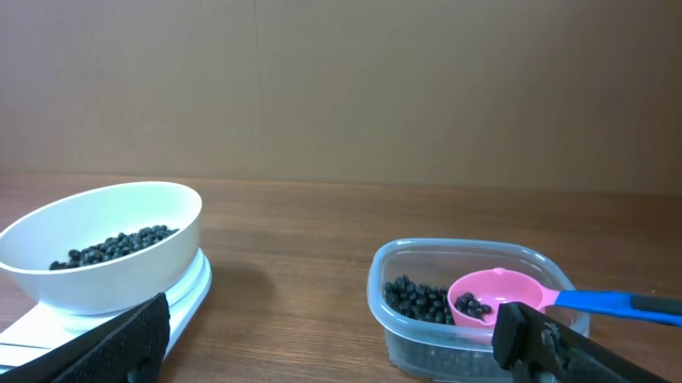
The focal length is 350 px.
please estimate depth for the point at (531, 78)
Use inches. 20.8 in
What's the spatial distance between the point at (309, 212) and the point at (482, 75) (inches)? 13.5 in
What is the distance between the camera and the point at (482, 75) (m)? 0.534 m
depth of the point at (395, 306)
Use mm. 306 mm
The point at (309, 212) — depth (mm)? 537 mm
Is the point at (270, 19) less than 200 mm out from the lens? no
